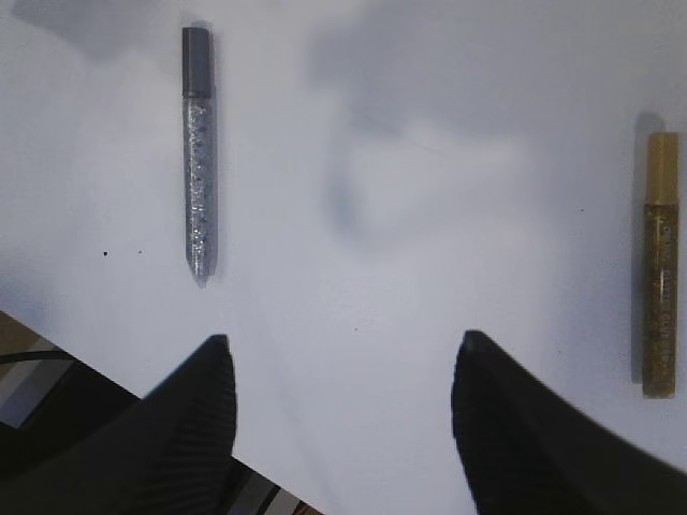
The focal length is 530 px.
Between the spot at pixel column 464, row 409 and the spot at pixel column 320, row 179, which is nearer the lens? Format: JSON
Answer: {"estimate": "spot at pixel column 464, row 409"}
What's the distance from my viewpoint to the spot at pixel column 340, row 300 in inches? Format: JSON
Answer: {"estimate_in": 11.1}
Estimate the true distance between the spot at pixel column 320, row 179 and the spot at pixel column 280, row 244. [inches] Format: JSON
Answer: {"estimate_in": 1.6}
